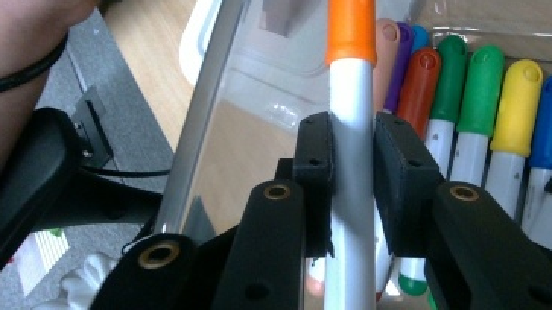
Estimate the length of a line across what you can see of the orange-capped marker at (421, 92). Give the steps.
Real span: about 1.7 cm
Edge pixels: (402, 87), (434, 96)
Span in the image = sqrt((434 - 402)^2 + (96 - 87)^2) = 33 px
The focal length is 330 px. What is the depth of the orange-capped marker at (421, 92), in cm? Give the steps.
Distance = focal length * real span / span in the image = 330 * 1.7 / 33 = 17.0 cm
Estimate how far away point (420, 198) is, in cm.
7.6
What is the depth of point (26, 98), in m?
0.320
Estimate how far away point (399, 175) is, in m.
0.077
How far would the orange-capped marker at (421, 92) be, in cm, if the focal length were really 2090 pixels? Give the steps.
Distance = focal length * real span / span in the image = 2090 * 1.7 / 33 = 107.7 cm
